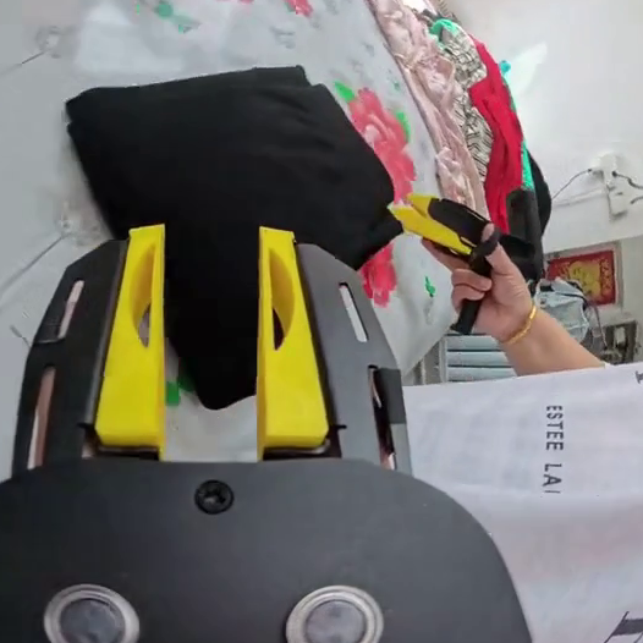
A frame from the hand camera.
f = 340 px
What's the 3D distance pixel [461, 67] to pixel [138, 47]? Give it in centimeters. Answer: About 98.0 cm apart.
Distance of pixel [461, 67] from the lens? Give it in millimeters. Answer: Depth: 809 mm.
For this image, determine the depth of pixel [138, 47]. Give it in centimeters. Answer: Looks like 19.3 cm.
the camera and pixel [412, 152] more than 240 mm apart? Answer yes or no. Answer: Yes.
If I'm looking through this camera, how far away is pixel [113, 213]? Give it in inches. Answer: Maybe 7.4 in.
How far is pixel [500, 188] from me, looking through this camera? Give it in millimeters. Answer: 961 mm, roughly.
